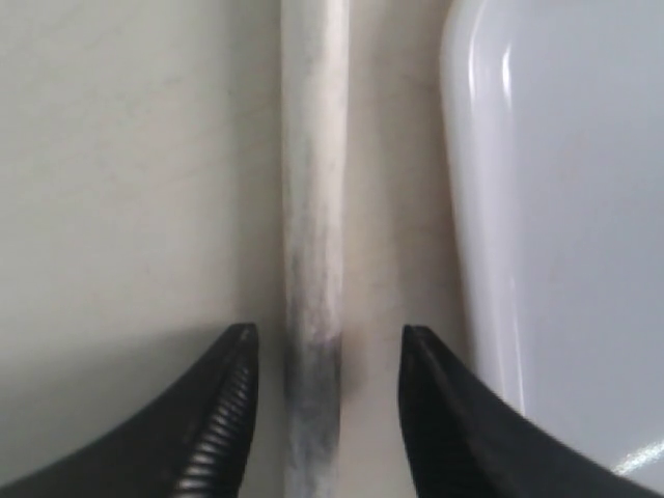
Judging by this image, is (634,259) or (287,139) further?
(634,259)

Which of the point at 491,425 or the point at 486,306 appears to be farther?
the point at 486,306

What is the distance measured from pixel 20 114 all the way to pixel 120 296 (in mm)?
44

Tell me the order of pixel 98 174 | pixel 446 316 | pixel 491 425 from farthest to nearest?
pixel 446 316 > pixel 98 174 > pixel 491 425

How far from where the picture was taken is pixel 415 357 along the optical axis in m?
0.103

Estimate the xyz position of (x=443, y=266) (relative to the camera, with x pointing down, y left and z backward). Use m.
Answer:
(0.010, -0.029, -0.131)

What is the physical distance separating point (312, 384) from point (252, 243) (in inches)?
1.45

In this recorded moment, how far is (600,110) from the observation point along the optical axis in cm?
12.6

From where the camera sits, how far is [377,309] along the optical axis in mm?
131

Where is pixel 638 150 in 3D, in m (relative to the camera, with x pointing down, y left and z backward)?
(-0.019, -0.078, -0.131)

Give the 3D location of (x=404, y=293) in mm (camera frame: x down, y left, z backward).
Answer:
(17, -19, -131)

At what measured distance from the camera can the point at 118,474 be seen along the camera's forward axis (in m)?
0.062

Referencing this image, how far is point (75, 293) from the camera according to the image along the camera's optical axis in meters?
0.118

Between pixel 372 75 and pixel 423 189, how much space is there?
3.0 centimetres

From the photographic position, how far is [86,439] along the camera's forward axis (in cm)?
12.7

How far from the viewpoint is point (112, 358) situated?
0.123 m

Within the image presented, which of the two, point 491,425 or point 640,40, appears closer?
point 491,425

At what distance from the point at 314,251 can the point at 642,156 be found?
87 millimetres

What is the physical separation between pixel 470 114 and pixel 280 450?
9.8 cm

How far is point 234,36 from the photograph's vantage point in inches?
4.34

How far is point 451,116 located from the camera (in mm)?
115

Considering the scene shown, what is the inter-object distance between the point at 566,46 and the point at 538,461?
95 millimetres

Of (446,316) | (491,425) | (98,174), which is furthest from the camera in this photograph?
(446,316)
